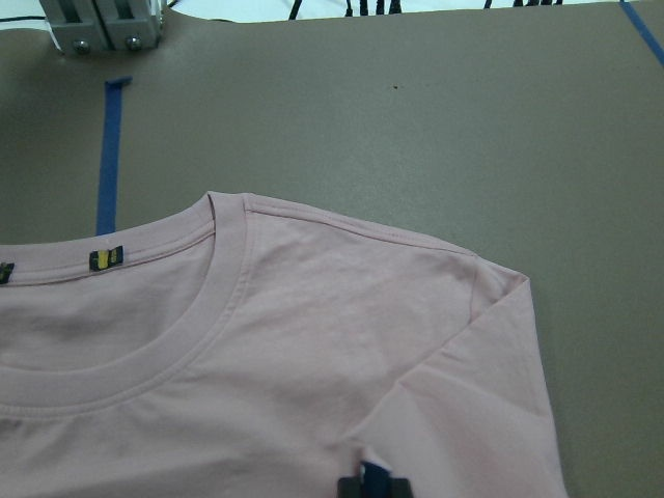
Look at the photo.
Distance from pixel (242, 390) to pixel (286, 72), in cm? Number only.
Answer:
21.9
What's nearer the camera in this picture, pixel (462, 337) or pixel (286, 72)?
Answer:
pixel (462, 337)
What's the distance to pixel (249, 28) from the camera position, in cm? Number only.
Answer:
35.3
